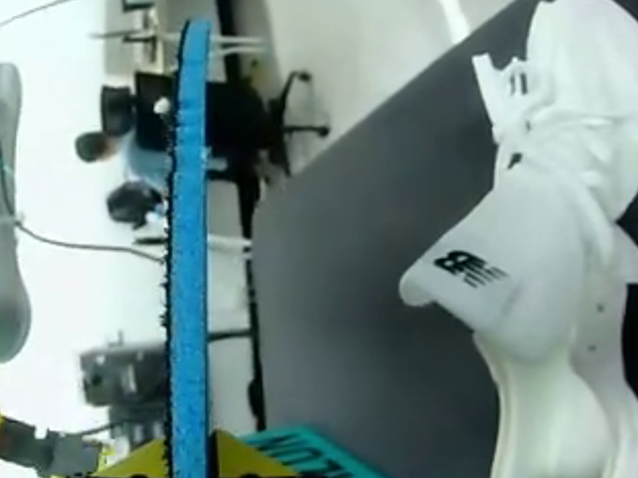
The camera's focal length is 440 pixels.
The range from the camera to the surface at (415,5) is 4.7 feet.
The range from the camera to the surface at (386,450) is 1.5 feet.
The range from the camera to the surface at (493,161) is 1.0 feet.
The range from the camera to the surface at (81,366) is 7.6 feet.
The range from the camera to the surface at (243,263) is 10.6 feet.
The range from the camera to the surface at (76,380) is 8.4 feet.
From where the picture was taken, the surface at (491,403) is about 1.0 feet away.
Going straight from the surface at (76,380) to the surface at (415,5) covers 9.9 feet.
